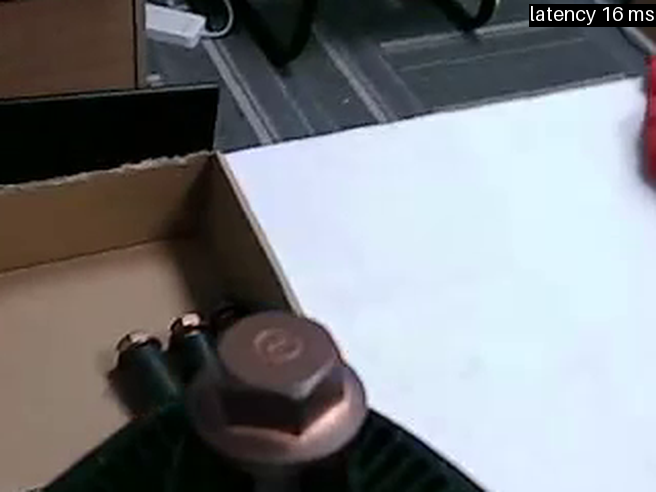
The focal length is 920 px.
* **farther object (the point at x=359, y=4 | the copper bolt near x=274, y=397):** The point at x=359, y=4
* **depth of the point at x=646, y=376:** 439mm
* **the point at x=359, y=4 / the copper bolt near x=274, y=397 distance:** 2065mm
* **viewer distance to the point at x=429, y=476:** 112mm
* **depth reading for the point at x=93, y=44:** 1264mm
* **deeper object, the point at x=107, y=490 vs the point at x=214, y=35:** The point at x=214, y=35
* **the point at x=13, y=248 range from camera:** 428mm
